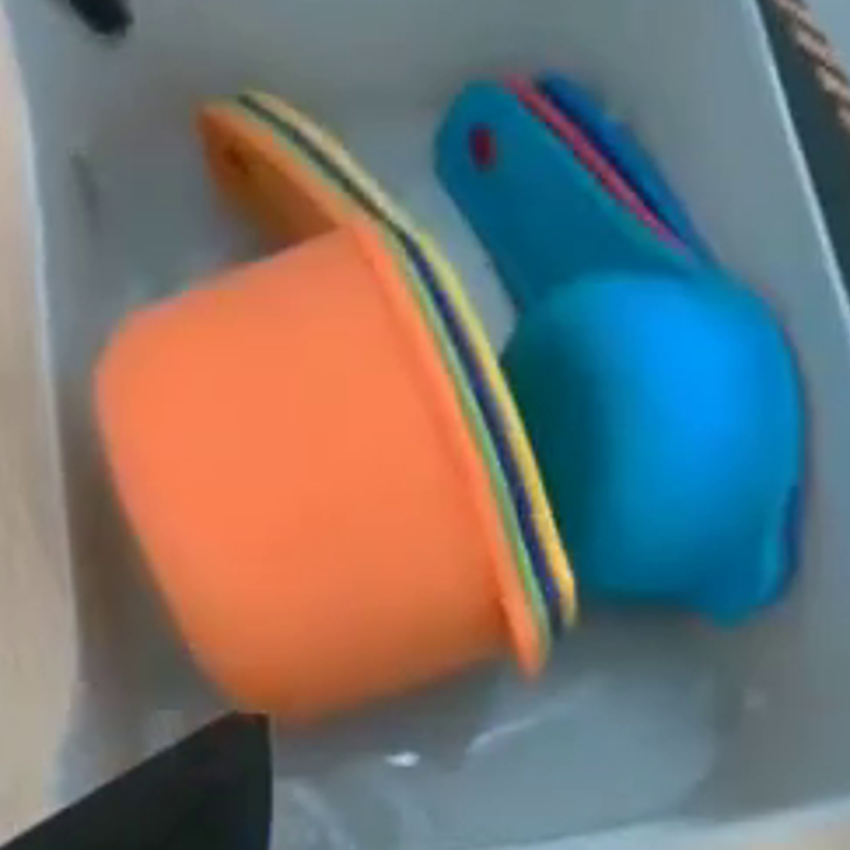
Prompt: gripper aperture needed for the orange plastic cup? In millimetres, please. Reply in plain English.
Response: Around 58 mm across.

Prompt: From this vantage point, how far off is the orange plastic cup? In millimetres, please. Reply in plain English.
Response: Around 182 mm.

